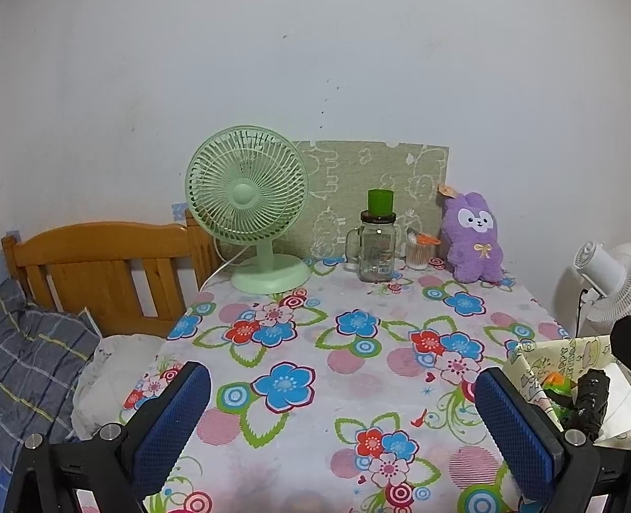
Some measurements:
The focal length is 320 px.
Which one is farther, camera-wise: the spot at [193, 466] or the spot at [473, 345]?
spot at [473, 345]
In this picture, how far from the camera is the bench near [337, 435]? Answer in cm. Number only.
31.3
From this vantage point, how far off is the spot at [224, 489]? Answer in cm. Number only.
24.6
Can you tell if the spot at [435, 308] is closer to the camera than the spot at [601, 225]? Reply YES or NO.
YES
Estimate the distance between the camera and the spot at [460, 88]. Answer in cm. Number only.
62.3
In the actual world, the bench near [337, 435] is how far from the spot at [193, 466]? Answer in cm. Number only.
16.6
Estimate how far from the lens the spot at [387, 226] is. Answer in cm. Number only.
62.2
